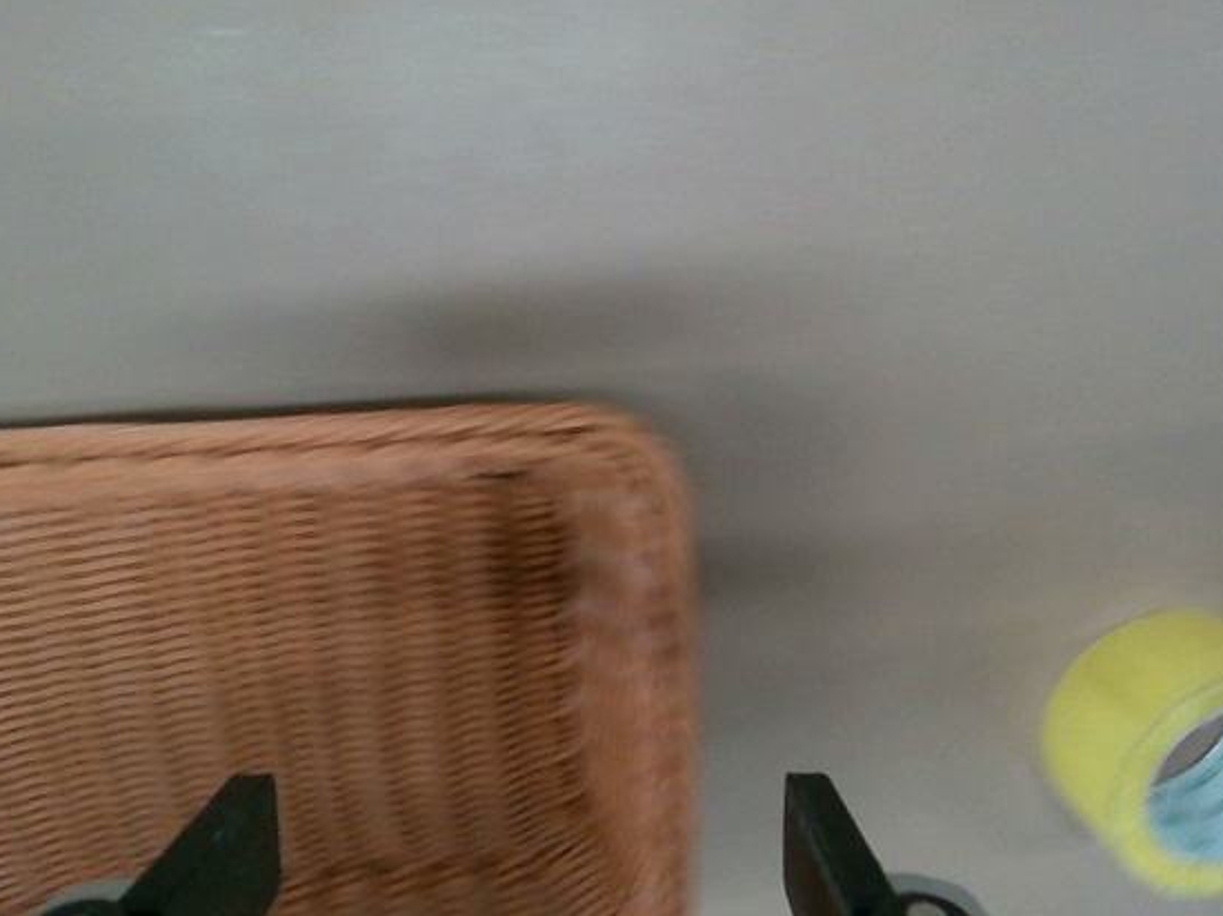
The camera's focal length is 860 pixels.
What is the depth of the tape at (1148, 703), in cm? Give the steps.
Actual span ≈ 12.0 cm
Edge pixels: (1166, 612), (1166, 892)
Apparent span = 892 - 612 = 280 px
Distance = focal length * actual span / apparent span = 860 * 12.0 / 280 = 36.9 cm
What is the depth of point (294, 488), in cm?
30.8
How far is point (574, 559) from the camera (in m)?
0.332
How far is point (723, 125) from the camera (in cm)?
29.1
